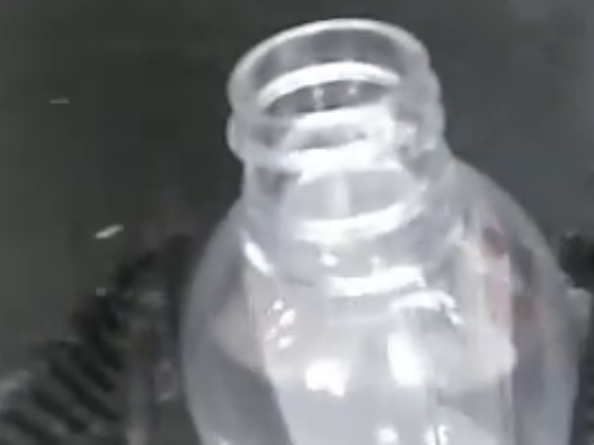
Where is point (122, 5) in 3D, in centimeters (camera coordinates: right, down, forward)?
(-2.1, -2.6, 12.5)

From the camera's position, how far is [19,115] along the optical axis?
13.5cm

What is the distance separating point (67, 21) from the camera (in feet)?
0.41

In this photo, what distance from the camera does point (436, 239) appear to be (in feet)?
0.36

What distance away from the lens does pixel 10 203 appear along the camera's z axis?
143 millimetres

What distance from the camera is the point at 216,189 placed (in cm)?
13.8

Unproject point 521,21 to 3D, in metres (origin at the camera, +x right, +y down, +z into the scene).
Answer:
(0.027, -0.024, 0.121)

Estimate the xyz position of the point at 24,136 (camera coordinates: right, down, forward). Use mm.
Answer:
(-35, -11, 136)

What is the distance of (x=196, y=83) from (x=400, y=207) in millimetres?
36

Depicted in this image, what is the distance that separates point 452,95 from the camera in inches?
5.02

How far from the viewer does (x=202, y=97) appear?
131 millimetres

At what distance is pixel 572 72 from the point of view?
12.4cm

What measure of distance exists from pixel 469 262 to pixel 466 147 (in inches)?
1.00

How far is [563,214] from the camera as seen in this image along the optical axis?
136 mm
